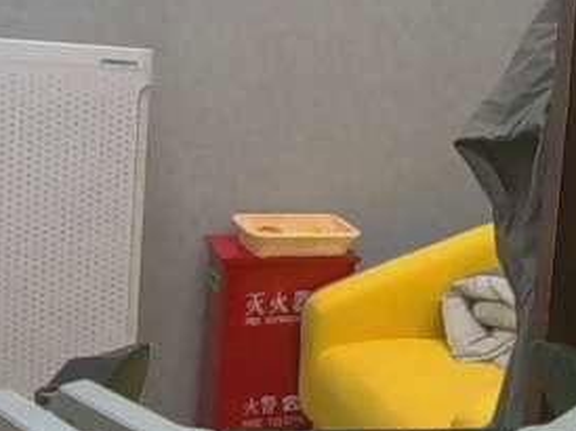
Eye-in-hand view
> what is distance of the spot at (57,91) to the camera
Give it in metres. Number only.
1.23
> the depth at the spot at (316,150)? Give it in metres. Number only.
1.81
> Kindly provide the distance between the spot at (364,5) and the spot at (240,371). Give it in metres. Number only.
0.83
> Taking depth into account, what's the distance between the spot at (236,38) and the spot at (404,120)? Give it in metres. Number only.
0.42
